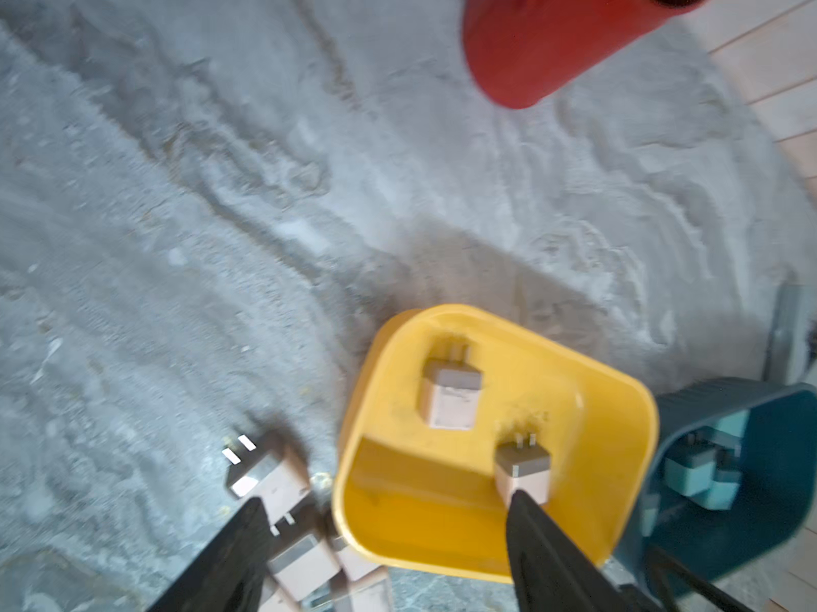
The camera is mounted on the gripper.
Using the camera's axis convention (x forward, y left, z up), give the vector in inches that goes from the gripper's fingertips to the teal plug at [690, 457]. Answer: [9.9, -12.1, -3.4]
